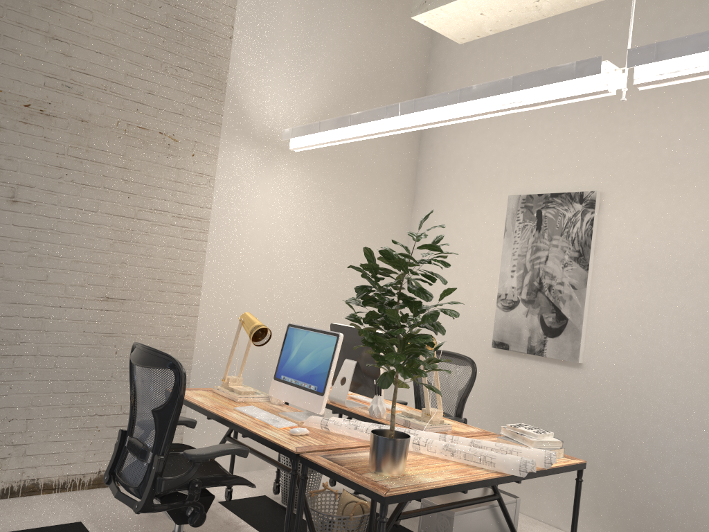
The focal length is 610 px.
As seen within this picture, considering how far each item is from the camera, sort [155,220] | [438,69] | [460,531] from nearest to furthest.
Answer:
1. [460,531]
2. [155,220]
3. [438,69]

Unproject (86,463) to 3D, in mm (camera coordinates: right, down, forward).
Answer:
(-1696, 1193, 3892)

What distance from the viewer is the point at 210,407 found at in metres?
3.26

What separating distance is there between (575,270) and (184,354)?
2777 millimetres

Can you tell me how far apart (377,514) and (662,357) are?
6.82 feet

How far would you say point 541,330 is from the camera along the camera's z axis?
4416mm

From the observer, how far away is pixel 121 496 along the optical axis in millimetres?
2643

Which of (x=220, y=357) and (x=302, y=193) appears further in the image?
(x=302, y=193)

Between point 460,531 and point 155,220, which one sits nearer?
point 460,531

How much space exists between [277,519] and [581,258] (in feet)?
8.67

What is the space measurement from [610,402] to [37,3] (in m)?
4.29

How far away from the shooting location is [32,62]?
3.57m

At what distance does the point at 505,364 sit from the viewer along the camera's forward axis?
4.68 meters

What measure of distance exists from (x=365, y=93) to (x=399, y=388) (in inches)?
102

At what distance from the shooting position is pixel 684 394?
12.1 ft

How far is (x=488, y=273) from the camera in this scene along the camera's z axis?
192 inches

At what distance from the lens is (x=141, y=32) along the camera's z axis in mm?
3964

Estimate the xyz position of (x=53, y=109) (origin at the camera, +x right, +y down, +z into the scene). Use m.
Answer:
(-1.79, -0.99, 3.66)

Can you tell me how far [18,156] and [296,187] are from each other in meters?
1.94

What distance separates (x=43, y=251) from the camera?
366 cm

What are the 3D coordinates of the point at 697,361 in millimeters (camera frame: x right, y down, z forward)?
(2039, 514, 3649)

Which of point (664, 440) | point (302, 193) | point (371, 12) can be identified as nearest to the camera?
point (664, 440)

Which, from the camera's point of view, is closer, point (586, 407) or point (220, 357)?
point (586, 407)
